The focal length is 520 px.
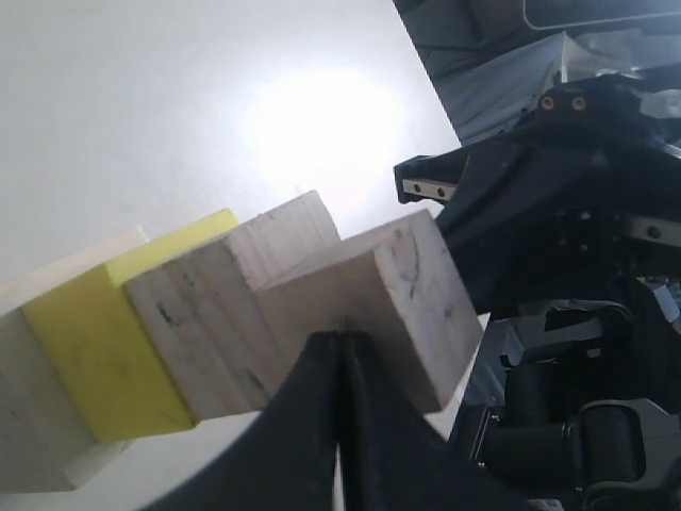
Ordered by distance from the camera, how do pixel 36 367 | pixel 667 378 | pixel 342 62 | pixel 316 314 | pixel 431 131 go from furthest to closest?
pixel 667 378, pixel 431 131, pixel 342 62, pixel 36 367, pixel 316 314

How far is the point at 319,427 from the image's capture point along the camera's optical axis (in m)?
0.08

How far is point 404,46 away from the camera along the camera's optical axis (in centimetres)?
78.6

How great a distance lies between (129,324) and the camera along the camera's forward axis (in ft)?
0.55

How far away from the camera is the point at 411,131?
715 millimetres

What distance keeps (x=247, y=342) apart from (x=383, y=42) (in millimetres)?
660

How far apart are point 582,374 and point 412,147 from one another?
95.6cm

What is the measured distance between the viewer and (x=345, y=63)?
24.42 inches

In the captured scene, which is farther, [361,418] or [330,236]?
[330,236]

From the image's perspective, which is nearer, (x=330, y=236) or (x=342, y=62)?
(x=330, y=236)

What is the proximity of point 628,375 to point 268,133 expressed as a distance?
45.54 inches

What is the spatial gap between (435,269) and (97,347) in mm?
121

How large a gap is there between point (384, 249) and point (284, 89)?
1.376 feet

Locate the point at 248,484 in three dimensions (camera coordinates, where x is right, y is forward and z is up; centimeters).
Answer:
(-1.1, 6.3, -3.0)

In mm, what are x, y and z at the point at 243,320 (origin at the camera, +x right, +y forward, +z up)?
(-26, 144, -25)

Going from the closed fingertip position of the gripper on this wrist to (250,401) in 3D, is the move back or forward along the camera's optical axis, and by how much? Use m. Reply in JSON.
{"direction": "forward", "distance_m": 0.033}

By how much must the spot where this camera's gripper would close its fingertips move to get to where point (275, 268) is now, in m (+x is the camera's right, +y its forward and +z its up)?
(-0.020, 0.029, 0.021)

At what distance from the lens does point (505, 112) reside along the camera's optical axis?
1.85 m

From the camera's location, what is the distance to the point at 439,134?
79.3 cm

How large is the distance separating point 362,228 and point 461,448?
249 millimetres

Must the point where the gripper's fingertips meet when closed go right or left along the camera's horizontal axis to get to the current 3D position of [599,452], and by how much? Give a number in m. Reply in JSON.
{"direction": "right", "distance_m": 0.224}

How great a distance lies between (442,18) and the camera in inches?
107.33

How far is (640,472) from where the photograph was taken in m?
0.43

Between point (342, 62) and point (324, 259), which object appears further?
point (342, 62)

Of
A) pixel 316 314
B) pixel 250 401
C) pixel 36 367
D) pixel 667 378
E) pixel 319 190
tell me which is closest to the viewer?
pixel 316 314

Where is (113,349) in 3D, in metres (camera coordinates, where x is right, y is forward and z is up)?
(-0.075, 0.175, -0.039)

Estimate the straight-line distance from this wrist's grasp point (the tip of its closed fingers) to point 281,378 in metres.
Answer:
0.03
